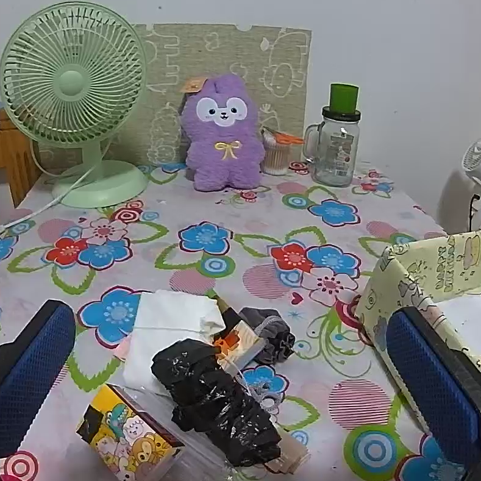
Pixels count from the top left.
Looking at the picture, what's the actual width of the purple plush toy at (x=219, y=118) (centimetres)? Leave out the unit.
12.3
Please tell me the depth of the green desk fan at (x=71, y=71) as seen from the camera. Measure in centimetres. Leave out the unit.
44.3
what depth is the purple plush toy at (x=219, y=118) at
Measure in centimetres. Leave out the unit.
64.0
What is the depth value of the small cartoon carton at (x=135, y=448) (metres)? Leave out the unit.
0.203
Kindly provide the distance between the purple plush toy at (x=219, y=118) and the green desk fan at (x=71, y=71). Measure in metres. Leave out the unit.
0.276
